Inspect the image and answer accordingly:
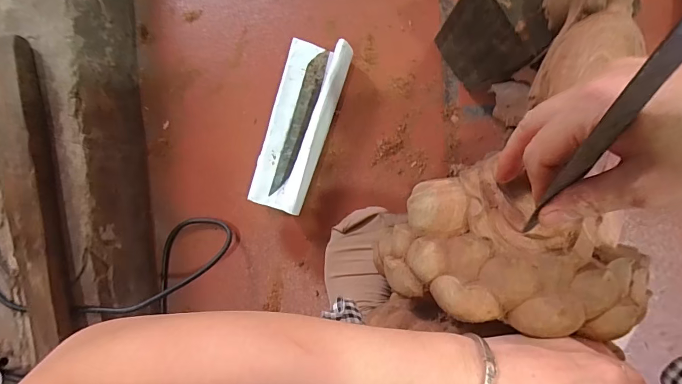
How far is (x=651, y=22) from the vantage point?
0.438 m

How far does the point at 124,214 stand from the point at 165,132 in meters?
0.125

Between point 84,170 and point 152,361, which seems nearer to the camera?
point 152,361

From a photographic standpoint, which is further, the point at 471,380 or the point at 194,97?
the point at 194,97

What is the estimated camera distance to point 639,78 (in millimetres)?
137

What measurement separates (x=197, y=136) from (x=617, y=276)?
485 millimetres

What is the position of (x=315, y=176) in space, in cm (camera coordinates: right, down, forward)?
(-3.2, -1.9, 48.7)

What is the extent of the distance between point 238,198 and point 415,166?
23.6 cm

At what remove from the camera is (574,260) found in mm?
241

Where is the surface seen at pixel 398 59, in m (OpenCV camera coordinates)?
(0.072, -0.165, 0.474)

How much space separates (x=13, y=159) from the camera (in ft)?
1.353

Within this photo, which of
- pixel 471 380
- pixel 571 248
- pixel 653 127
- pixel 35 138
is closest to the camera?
pixel 653 127

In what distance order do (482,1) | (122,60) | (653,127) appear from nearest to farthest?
1. (653,127)
2. (482,1)
3. (122,60)

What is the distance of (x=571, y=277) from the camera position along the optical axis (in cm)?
23.7

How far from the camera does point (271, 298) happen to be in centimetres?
49.6

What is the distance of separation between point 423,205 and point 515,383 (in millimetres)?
122

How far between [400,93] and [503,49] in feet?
0.467

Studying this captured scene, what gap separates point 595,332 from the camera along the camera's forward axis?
0.800ft

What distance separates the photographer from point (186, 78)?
53.1cm

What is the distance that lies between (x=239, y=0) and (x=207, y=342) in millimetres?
476

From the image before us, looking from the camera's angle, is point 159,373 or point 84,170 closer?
point 159,373

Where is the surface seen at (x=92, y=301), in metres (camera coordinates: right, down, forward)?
(-0.285, 0.125, 0.434)

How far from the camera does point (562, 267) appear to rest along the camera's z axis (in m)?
0.236
